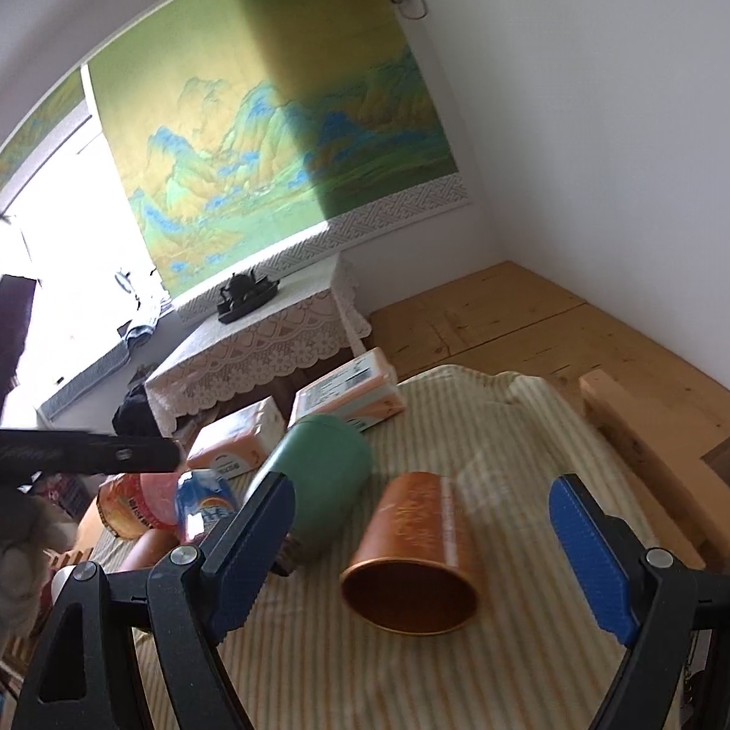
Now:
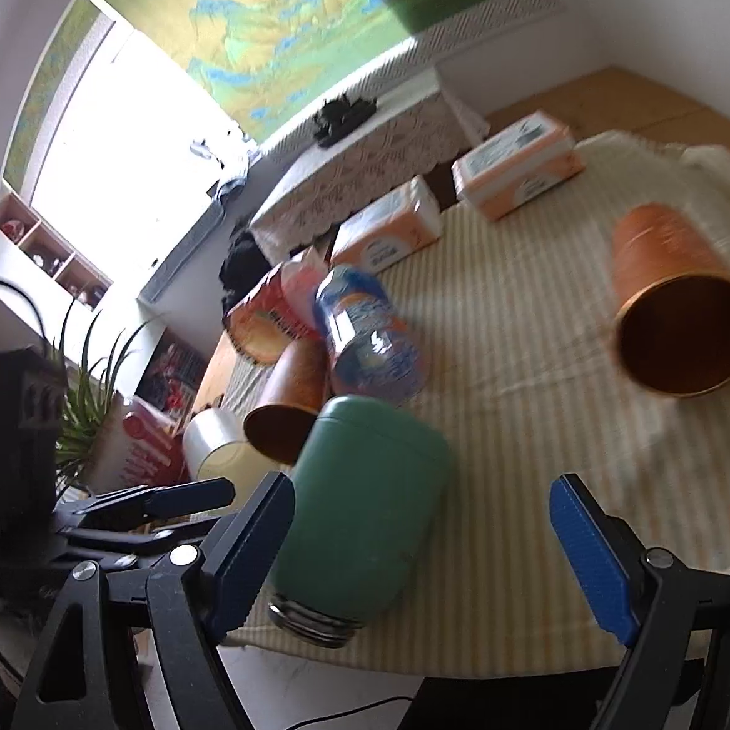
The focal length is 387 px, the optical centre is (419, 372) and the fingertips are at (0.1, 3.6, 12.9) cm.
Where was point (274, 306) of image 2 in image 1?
[133, 496]
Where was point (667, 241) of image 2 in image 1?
[397, 520]
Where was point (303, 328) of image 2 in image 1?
[154, 520]
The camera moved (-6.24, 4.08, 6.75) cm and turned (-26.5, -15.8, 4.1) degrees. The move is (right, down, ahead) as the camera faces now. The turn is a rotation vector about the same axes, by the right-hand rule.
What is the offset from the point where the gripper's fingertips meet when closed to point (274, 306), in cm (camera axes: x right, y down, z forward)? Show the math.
Same point in image 1: (133, 496)
Lens distortion: too large to triangulate
Depth ≈ 33.6 cm
Right of the camera ≈ -13.5 cm
Down from the camera ≈ -6.1 cm
Offset = (right, down, depth) - fingertips = (-13.5, -6.1, 33.6) - (0.1, 3.6, 12.9) = (-13.6, -9.7, 20.7) cm
Is that point where the fingertips would close? no
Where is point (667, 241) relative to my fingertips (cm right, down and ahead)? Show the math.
Same point in image 1: (397, 520)
Lens distortion: too large to triangulate
Depth ≈ 13.7 cm
Right of the camera ≈ 10.8 cm
Down from the camera ≈ -5.8 cm
Offset = (right, down, depth) - fingertips = (10.8, -5.8, 13.7) - (0.1, 3.6, 12.9) = (10.7, -9.4, 0.8) cm
Is that point where the fingertips would close? no
